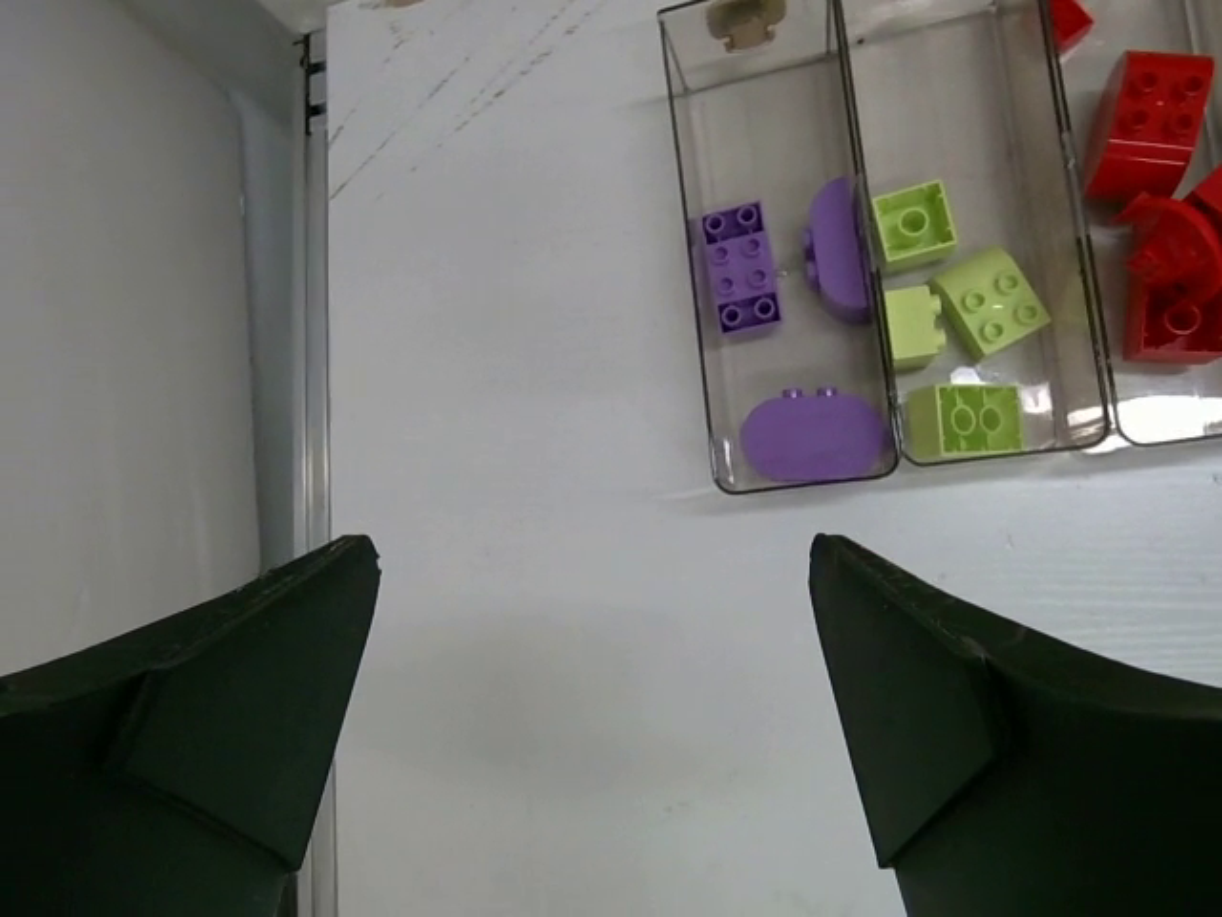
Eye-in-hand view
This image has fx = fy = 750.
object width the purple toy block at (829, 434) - 38 mm
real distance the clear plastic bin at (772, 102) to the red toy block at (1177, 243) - 200 mm
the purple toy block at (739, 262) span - 59 mm
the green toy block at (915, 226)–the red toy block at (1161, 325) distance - 111 mm
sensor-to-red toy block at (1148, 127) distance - 304 mm
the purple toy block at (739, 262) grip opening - 33 mm
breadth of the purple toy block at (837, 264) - 26 mm
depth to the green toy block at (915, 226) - 350 mm
